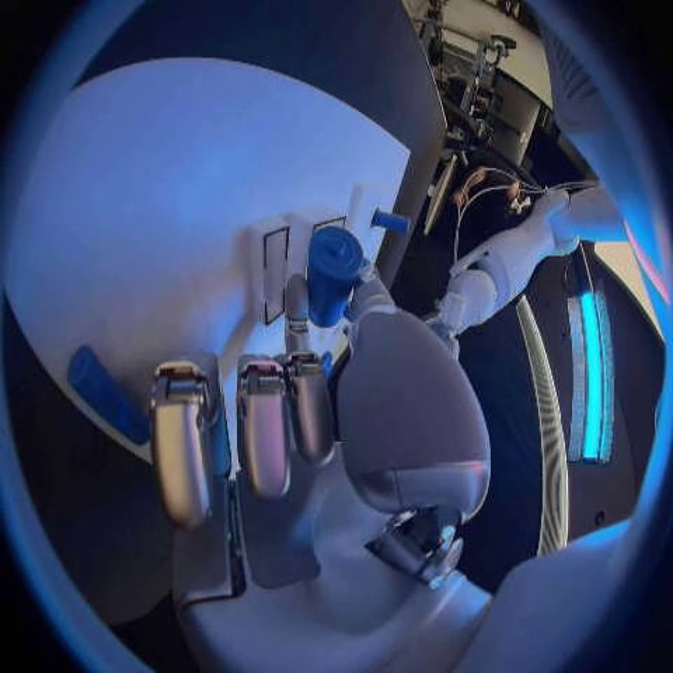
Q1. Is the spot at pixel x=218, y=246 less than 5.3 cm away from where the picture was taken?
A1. Nope

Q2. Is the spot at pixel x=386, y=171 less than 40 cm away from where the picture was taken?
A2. Yep

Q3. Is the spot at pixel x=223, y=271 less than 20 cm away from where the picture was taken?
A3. Yep

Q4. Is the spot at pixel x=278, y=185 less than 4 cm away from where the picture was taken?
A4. Nope

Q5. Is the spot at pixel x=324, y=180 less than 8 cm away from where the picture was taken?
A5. Nope

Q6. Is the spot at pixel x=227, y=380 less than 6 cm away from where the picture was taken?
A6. Nope

